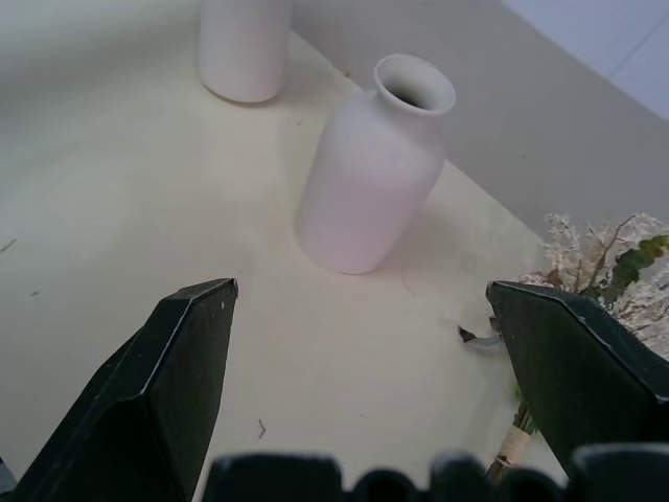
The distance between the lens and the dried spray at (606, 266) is 29.8 centimetres.
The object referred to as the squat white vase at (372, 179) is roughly 15.4 centimetres long.
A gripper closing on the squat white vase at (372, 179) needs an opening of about 7.4 centimetres.
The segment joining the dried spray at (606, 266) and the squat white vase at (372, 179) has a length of 19.4 centimetres.
